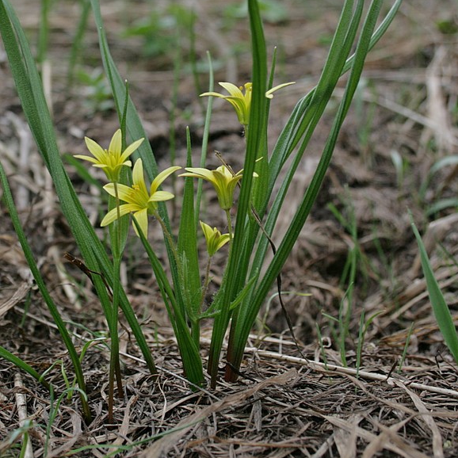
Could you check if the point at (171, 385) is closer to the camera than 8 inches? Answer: No.
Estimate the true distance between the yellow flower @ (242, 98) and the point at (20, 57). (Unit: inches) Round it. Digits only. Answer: 3
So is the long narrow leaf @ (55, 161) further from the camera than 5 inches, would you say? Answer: Yes.
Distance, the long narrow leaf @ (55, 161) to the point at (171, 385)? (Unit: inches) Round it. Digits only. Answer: 3
